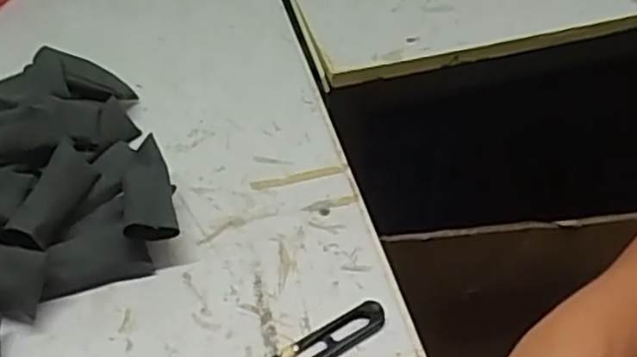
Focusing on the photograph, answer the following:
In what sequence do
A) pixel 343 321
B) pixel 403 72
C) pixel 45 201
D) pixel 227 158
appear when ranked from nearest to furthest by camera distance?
pixel 343 321
pixel 45 201
pixel 227 158
pixel 403 72

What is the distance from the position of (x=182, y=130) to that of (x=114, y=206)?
0.413 ft

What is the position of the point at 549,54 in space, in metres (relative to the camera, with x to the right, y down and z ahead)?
(0.236, -0.128, 0.705)

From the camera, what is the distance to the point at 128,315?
1.508ft

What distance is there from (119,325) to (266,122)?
0.763ft

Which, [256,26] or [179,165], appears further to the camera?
[256,26]

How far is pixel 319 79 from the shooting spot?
665 mm

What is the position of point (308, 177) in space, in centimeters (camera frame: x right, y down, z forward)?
(-0.9, -0.1, 55.5)

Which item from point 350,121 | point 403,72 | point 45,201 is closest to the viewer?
point 45,201

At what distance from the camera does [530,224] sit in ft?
2.831

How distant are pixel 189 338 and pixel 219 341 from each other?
0.069 ft

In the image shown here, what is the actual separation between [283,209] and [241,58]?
0.233m

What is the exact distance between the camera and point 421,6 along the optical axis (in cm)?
74.1

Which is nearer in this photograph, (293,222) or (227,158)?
(293,222)

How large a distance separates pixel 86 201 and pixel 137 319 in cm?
12.9

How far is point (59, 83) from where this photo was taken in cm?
60.9

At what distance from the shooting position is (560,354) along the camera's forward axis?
244mm

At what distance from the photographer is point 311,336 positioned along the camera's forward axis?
435mm

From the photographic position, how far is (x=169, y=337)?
445 millimetres

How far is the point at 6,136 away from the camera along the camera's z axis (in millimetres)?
521

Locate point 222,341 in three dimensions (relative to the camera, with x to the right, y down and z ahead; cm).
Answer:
(-6.2, 10.5, 44.1)

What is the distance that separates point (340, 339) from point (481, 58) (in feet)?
1.209

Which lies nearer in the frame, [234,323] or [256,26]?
[234,323]
